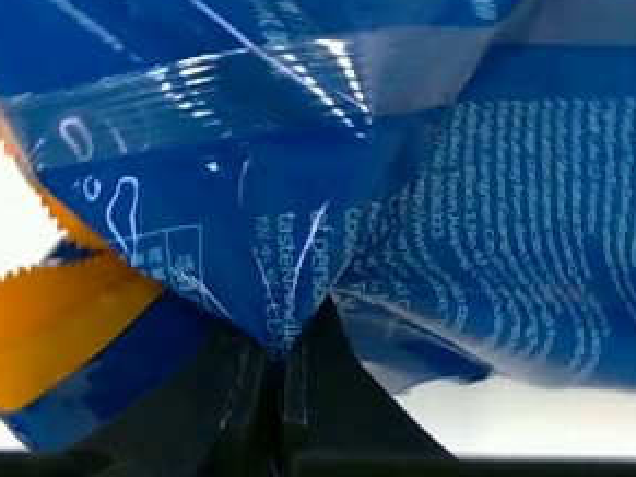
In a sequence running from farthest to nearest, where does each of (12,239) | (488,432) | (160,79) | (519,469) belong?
1. (488,432)
2. (12,239)
3. (160,79)
4. (519,469)

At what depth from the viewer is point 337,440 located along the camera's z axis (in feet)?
0.26

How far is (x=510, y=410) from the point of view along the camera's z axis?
0.28m

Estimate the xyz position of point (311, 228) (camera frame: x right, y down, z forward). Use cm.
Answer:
(-0.1, -0.1, 11.9)

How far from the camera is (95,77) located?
117mm

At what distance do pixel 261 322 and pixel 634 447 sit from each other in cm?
21.6

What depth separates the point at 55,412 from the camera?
12.4 centimetres

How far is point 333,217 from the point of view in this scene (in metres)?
0.12

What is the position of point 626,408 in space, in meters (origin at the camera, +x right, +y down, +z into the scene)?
(0.101, 0.056, 0.285)

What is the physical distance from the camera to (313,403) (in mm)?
91

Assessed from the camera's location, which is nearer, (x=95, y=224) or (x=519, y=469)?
(x=519, y=469)

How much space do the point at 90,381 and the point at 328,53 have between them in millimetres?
58

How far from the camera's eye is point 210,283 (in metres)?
0.12

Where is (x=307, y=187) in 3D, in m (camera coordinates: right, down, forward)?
(-0.002, -0.007, 0.120)

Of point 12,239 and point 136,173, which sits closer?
point 136,173

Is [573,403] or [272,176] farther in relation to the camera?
[573,403]

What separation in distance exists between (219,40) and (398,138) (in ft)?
0.10

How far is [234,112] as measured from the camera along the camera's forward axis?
0.12 metres

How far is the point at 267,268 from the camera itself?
11.9 cm

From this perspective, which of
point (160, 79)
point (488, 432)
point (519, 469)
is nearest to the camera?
point (519, 469)

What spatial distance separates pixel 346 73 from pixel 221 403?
0.05 m

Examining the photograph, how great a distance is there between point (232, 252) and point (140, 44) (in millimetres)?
31
